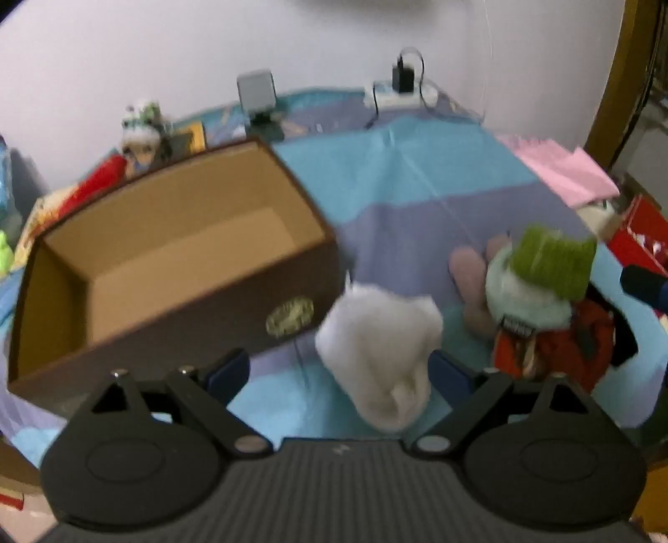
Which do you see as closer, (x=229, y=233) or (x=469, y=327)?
(x=469, y=327)

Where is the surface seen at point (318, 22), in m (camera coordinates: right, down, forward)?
(-0.055, -0.554, 0.507)

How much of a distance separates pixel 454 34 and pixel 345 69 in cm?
31.9

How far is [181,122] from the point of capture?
1.898 feet

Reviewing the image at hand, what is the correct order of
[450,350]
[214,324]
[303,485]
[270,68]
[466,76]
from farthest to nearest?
[466,76] > [270,68] > [450,350] > [214,324] > [303,485]

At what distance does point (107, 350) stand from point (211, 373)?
0.468ft

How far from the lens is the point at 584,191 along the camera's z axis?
61.7cm

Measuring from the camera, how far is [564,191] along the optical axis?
0.619 meters

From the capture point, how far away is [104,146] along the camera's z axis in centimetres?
52.3

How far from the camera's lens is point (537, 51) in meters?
0.640

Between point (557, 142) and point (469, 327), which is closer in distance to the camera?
point (469, 327)

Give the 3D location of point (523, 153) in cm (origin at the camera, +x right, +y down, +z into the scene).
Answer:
(55.5, -38.2, 79.3)

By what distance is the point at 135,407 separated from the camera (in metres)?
0.064

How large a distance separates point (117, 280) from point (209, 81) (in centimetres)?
47.7

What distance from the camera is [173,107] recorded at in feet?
1.781

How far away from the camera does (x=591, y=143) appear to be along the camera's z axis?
3.275 ft

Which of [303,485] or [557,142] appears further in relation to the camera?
[557,142]

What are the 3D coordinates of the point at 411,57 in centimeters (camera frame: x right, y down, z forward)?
(16.9, -54.8, 62.2)

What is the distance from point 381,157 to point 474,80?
0.501 meters

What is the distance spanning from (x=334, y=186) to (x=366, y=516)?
0.463 metres

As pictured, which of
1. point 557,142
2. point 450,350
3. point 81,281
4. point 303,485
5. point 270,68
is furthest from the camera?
point 557,142

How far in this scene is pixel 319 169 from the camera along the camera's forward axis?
0.498 meters

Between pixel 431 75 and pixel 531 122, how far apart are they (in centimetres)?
47.6
